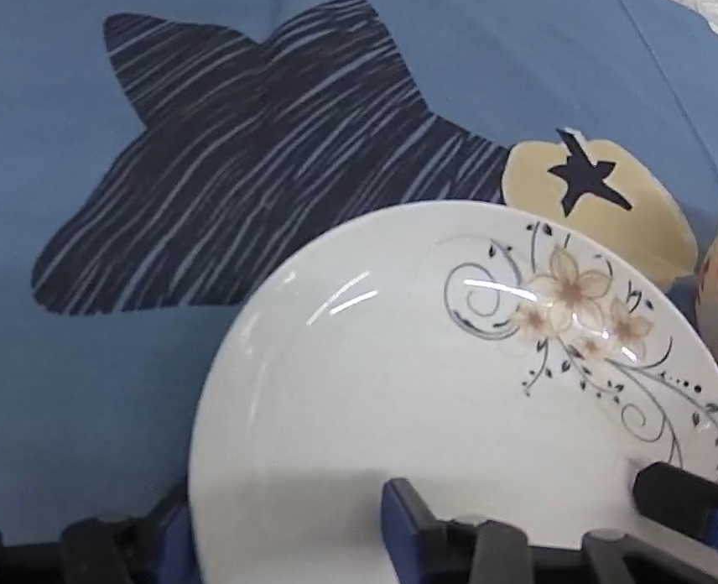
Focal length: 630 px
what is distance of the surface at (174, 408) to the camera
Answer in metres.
Roughly 0.17 m.
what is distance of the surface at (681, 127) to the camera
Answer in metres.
Roughly 0.33 m.
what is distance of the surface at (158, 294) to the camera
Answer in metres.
Roughly 0.19 m.
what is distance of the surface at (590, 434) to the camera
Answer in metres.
Roughly 0.20 m.
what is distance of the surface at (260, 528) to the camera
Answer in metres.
Roughly 0.14 m.
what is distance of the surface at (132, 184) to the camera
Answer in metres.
Roughly 0.21 m.
